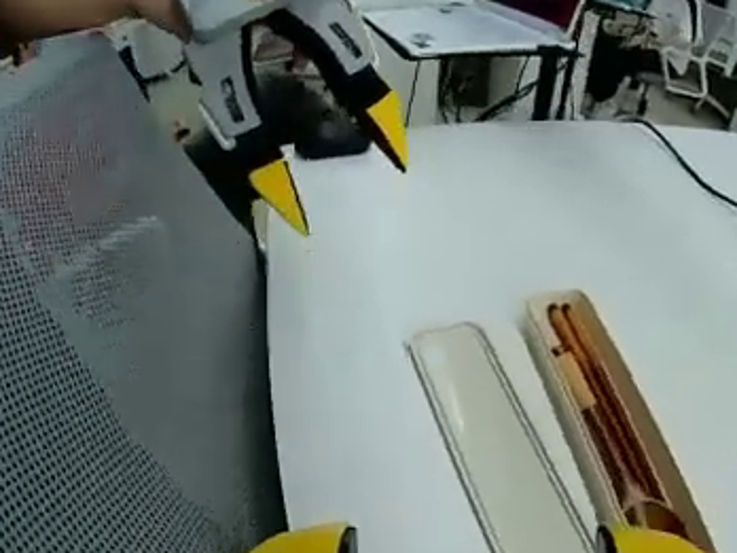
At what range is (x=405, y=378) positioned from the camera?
0.979ft

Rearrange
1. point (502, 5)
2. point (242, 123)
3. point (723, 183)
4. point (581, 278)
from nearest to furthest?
point (242, 123), point (581, 278), point (723, 183), point (502, 5)

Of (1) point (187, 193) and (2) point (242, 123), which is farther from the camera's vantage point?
(1) point (187, 193)

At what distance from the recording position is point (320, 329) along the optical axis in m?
0.339

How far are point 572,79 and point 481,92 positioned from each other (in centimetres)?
57.1

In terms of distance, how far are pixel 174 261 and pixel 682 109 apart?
148.19 inches

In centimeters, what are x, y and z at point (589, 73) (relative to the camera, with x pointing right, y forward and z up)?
(119.5, 217.6, 122.4)

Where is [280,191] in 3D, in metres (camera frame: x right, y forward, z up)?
(-0.049, 0.242, 0.047)

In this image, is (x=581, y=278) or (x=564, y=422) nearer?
(x=564, y=422)

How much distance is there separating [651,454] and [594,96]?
2.575m

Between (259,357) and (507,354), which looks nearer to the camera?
(507,354)

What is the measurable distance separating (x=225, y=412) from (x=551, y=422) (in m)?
0.214

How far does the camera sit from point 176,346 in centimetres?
26.1

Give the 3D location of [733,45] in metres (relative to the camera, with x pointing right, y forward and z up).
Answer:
(2.764, 2.381, 2.054)

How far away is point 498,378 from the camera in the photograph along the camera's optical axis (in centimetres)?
29.0

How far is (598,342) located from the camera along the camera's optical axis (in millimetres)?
285

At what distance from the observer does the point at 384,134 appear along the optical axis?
0.259m

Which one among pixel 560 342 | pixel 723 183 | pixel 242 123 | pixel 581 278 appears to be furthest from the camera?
pixel 723 183

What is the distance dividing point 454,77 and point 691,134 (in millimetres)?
1942

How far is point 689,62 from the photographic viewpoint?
185.3 cm

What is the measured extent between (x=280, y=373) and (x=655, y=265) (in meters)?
0.349

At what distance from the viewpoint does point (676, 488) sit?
193mm

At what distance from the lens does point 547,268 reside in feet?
1.217
